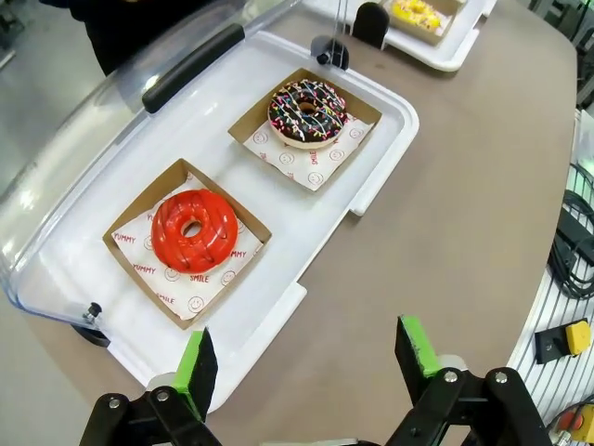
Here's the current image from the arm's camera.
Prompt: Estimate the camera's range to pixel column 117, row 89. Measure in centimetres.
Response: About 20.9 centimetres.

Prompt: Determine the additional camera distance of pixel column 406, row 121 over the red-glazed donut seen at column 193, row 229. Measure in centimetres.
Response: About 5.9 centimetres.

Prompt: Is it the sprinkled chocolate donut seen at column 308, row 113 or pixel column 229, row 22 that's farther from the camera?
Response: The sprinkled chocolate donut seen at column 308, row 113.

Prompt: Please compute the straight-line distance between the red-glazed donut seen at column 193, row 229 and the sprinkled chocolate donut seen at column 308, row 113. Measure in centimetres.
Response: About 19.3 centimetres.

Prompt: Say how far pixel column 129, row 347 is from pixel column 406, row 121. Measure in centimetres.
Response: About 41.7 centimetres.

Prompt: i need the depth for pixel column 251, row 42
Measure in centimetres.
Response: About 45.8 centimetres.

